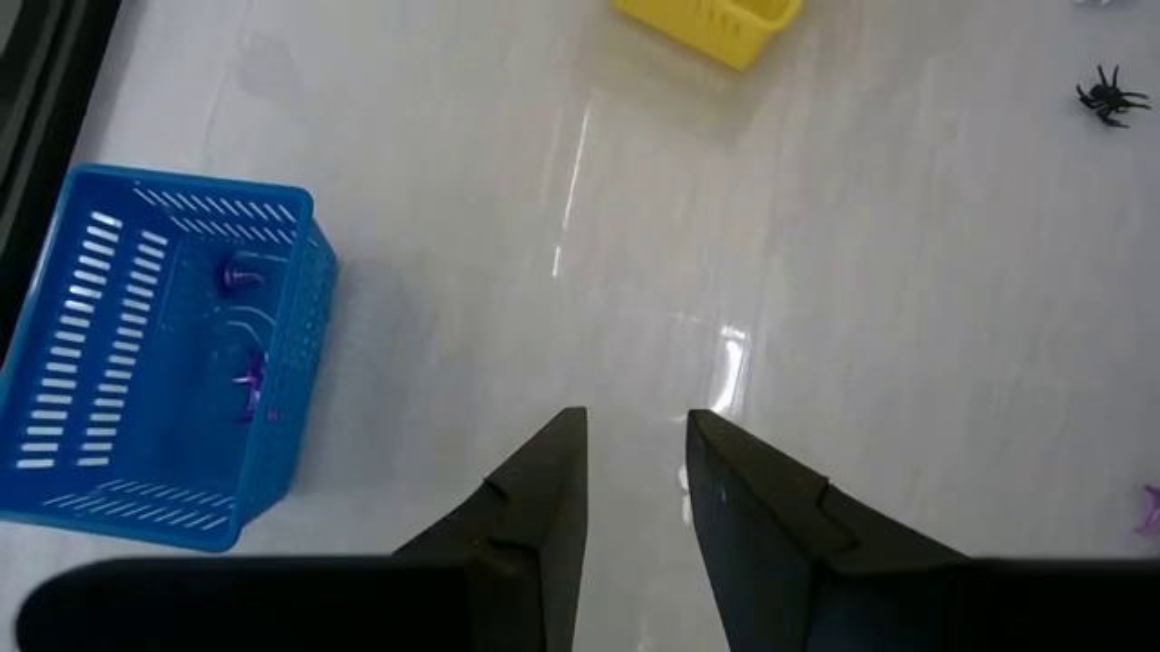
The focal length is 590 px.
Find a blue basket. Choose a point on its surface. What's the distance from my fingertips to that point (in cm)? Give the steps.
Where the fingertips would meet: pixel (639, 434), depth ≈ 11.0 cm
Blue basket: pixel (164, 363), depth ≈ 29.4 cm
Forward = object depth - fingertip depth = 29.4 - 11.0 = 18.4 cm
Right of the fingertips ≈ -22.3 cm
Down from the fingertips ≈ -0.3 cm
Distance = √(forward² + right² + down²) = √(18.4² + (-22.3)² + (-0.3)²) = 28.9 cm
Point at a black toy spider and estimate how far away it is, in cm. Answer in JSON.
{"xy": [1106, 98], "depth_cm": 30.1}
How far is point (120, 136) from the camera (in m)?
0.321
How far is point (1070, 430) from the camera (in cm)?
27.5
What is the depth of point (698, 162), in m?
0.305
